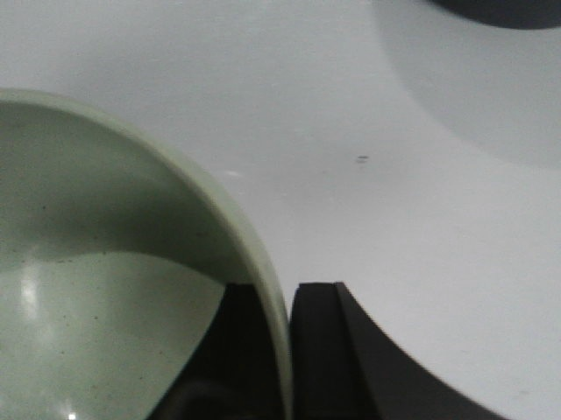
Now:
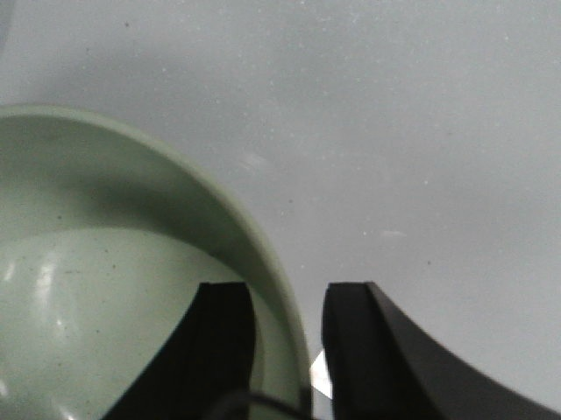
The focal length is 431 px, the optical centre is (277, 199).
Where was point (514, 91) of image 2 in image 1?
[145, 112]
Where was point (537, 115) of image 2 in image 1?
[162, 124]
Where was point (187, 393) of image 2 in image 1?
on the gripper
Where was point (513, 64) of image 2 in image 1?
[140, 96]
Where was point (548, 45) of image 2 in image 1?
[158, 81]
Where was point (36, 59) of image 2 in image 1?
out of view
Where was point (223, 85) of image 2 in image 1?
out of view
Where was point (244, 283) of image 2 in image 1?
on the gripper
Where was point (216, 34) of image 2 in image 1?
out of view
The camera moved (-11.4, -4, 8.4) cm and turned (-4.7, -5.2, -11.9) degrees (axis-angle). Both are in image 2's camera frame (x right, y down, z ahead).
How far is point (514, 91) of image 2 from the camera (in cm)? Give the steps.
In image 1: (145, 112)
Lens distortion: small
Corrected for the turn = (145, 112) rotated by (4.7, 5.2, 11.9) degrees = (208, 55)
Disparity in x = 208 - 514 = -306 px
Pixels from centre = 208 - 277 = -69 px
Depth = (focal length * move right - pixels from centre * move ahead) / disparity = (431 * (-11.4) - (-69) * 8.4) / (-306) = (-4913.4 - (-579.6)) / (-306) = -4333.8 / (-306) = 14.2 cm
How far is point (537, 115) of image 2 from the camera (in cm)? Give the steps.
In image 1: (162, 124)
Lens distortion: small
Corrected for the turn = (162, 124) rotated by (4.7, 5.2, 11.9) degrees = (222, 71)
Disparity in x = 222 - 537 = -315 px
Pixels from centre = 222 - 277 = -55 px
Depth = (focal length * move right - pixels from centre * move ahead) / disparity = (431 * (-11.4) - (-55) * 8.4) / (-315) = (-4913.4 - (-462)) / (-315) = -4451.4 / (-315) = 14.1 cm
